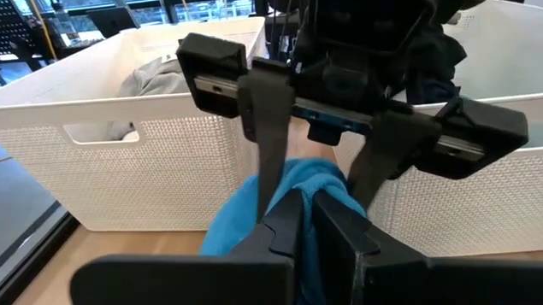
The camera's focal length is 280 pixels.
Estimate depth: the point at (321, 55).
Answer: Approximately 15.1cm.
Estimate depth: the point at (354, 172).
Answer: Approximately 14.3cm.
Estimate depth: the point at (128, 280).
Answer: Approximately 3.5cm.
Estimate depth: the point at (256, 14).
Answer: Approximately 98.4cm.
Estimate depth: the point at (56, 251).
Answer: Approximately 39.4cm.
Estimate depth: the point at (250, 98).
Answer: Approximately 14.8cm.
